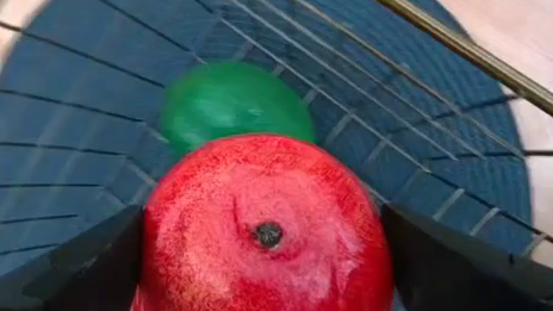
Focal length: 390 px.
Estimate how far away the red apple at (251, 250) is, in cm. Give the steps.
Physical size ≈ 6.0 cm
Endpoints: (143, 250), (389, 250)
Size in pixels = 389 − 143 = 246 px
Depth = focal length × physical size / size in pixels = 390 × 6.0 / 246 = 9.5 cm
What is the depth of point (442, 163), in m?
0.215
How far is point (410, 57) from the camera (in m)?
0.214
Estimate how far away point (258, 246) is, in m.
0.088
